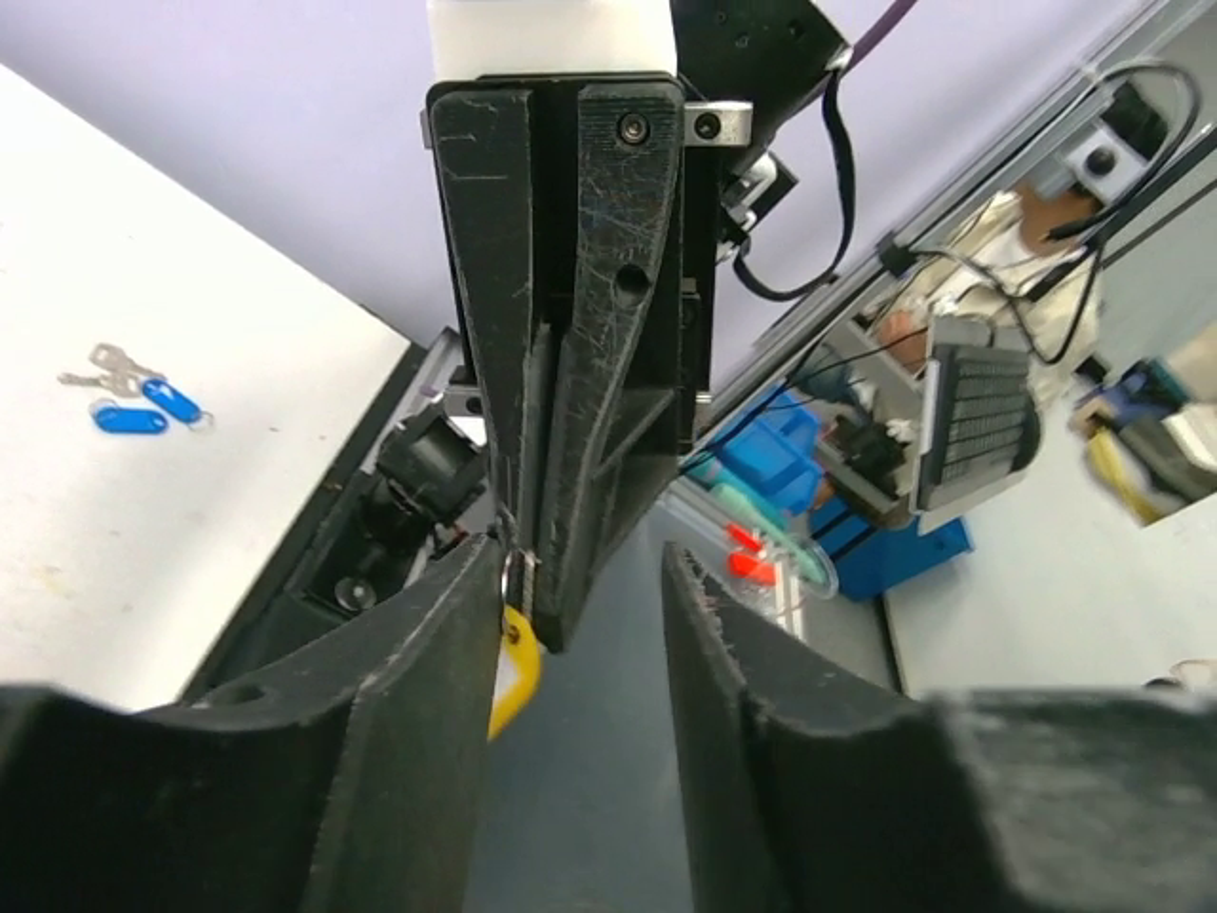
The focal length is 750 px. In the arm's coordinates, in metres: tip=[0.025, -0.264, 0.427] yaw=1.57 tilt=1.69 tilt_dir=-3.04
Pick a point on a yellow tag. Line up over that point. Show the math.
Yellow tag: pixel (518, 676)
Going straight down, the gripper lands at: (557, 570)
Error right in the image ~ 0.003 m
Error up in the image ~ -0.016 m
Image right, in the arm's axes = (cos(yaw), sin(yaw)) = (cos(1.57), sin(1.57)) = (0.001, 1.000)
Image up, in the arm's axes = (-sin(yaw), cos(yaw)) = (-1.000, 0.001)
Move = error right * image right + error up * image up = 0.003 * (0.001, 1.000) + (-0.016) * (-1.000, 0.001) = (0.016, 0.003) m
Target = tip + move = (0.025, -0.264) + (0.016, 0.003) = (0.041, -0.261) m
Length of the move = sqrt(0.016**2 + 0.003**2) = 0.016 m
Lined up before moving (within 0.02 m)? 0.016 < 0.02, so yes
